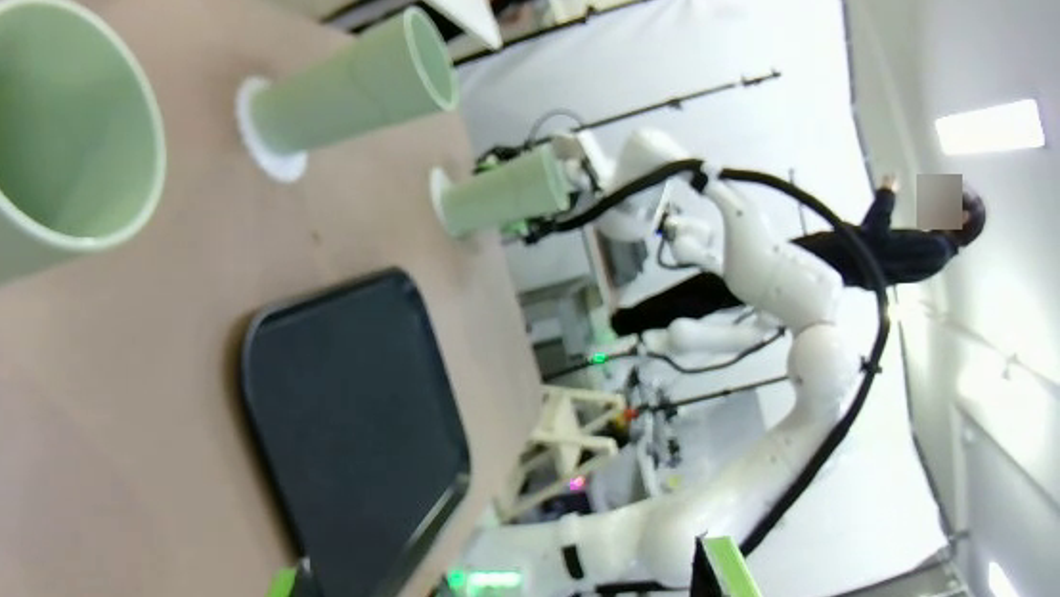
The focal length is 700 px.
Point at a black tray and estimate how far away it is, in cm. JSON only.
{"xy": [354, 427], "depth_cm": 60.0}
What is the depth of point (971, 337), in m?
2.996
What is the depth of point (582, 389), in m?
2.442
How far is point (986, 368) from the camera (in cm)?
287.5
